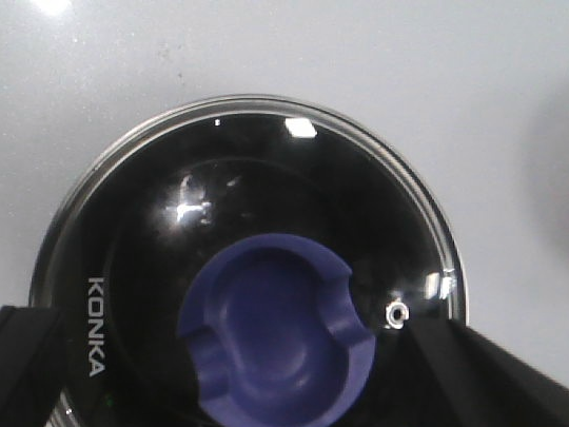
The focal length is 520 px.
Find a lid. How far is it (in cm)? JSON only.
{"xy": [140, 239], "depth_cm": 26.2}
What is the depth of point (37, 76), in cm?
28.3
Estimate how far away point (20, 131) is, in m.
0.28
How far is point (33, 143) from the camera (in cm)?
28.2
